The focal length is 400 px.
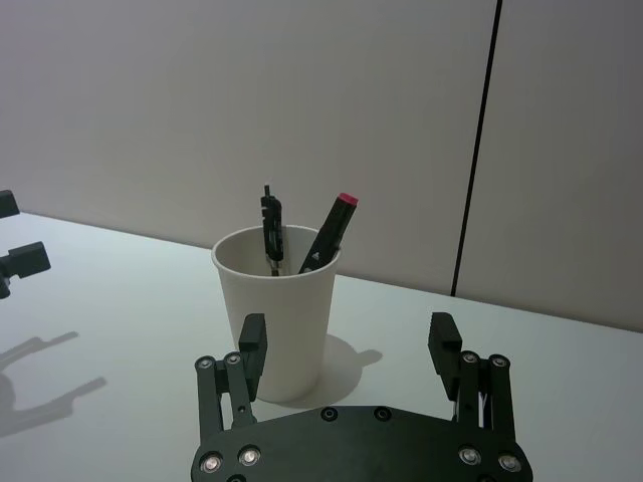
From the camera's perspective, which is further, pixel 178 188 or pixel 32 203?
pixel 32 203

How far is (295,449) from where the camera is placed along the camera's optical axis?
11.0cm

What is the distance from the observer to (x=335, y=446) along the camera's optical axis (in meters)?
0.111

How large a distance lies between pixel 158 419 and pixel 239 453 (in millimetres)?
201

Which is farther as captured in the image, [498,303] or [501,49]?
[498,303]

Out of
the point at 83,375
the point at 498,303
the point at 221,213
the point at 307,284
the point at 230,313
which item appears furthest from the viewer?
the point at 221,213

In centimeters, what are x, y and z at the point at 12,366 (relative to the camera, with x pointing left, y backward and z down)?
(25.5, -32.1, 10.2)

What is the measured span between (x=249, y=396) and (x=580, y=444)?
24.6 centimetres

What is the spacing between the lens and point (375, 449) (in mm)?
110

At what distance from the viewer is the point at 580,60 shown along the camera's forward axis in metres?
0.322

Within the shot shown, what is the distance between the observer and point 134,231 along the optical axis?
58.8cm

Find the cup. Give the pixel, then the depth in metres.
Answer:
(276, 312), 0.245 metres

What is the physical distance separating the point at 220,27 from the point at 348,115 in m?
0.169

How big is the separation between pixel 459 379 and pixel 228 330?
0.887ft

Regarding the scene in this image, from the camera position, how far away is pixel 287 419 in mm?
119

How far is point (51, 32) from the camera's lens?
50.1 cm

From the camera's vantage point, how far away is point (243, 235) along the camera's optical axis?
11.72 inches

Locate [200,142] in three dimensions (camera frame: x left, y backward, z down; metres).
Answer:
(0.152, -0.486, -0.123)
